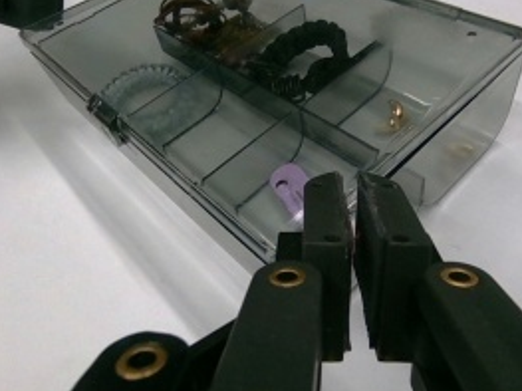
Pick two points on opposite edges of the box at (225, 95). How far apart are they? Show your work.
True span: about 21.1 cm
Endpoints: (21, 35), (469, 167)
Apparent span = sqrt((469 - 21)^2 + (167 - 35)^2) = 467 px
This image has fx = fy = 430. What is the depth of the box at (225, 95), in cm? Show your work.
Depth = focal length * true span / apparent span = 430 * 21.1 / 467 = 19.4 cm
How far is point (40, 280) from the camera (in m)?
0.174
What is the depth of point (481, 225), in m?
0.161
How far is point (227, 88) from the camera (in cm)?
21.5
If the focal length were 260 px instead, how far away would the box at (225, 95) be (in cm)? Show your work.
Depth = focal length * true span / apparent span = 260 * 21.1 / 467 = 11.7 cm
